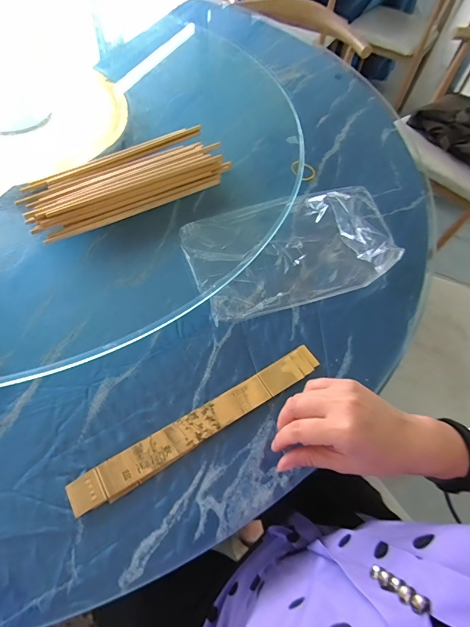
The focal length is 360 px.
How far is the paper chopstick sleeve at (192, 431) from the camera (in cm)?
37.5
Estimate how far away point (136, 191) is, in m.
0.483
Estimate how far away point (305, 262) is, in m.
0.479
